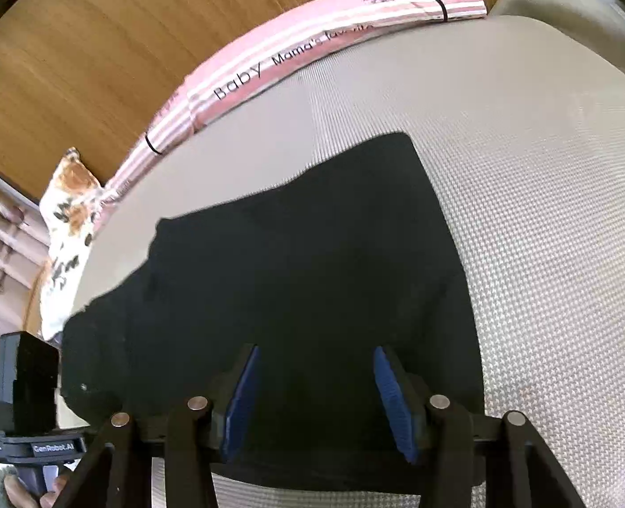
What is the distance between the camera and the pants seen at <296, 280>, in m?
0.165

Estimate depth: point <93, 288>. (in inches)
17.0

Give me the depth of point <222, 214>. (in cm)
23.3

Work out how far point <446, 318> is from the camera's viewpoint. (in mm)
117

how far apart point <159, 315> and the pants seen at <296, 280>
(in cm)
14.8

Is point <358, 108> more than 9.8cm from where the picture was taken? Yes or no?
Yes.

